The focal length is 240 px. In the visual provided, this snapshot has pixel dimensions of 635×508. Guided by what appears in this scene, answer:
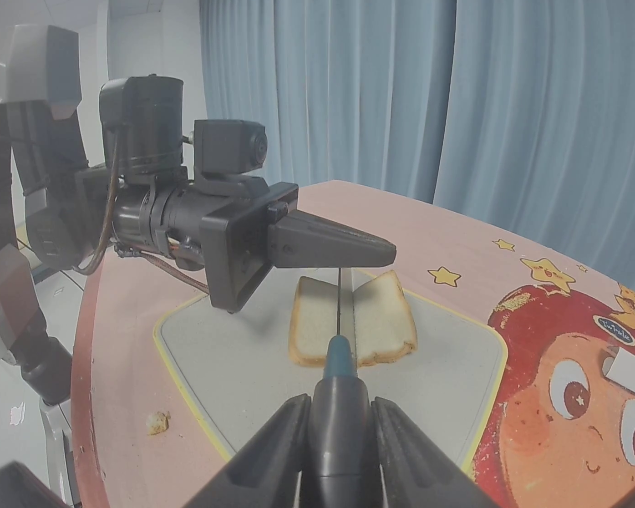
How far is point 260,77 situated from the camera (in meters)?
1.54

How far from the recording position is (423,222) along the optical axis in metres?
0.36

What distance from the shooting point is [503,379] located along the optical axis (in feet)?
0.40

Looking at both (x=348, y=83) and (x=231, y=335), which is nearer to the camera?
(x=231, y=335)

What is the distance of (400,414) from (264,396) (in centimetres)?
10.0

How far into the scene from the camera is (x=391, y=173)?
1019mm

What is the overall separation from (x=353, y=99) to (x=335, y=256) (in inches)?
47.55

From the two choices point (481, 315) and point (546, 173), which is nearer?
point (481, 315)

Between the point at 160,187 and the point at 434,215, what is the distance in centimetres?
39.8

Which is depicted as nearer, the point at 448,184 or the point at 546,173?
the point at 546,173

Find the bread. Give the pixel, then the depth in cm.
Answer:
[383, 320], 17.1 cm

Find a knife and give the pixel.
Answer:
(337,357)

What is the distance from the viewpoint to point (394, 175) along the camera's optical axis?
1013 millimetres

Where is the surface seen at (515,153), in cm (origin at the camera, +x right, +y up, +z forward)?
(64.1, 35.7, 60.0)

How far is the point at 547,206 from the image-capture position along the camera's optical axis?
0.56 metres

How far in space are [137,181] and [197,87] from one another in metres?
3.34

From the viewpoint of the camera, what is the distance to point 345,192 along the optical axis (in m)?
0.52

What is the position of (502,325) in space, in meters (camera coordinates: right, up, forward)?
(0.165, -0.061, 0.168)

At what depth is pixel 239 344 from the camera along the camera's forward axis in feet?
0.58
